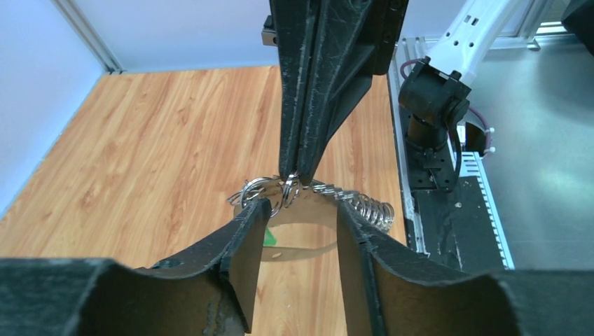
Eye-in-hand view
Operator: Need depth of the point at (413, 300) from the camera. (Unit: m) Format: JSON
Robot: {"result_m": 0.049}
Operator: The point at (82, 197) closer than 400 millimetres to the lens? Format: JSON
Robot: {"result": false}
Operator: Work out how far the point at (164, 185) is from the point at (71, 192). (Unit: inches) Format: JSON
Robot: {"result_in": 7.4}
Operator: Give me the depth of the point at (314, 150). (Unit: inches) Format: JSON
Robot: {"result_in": 5.2}
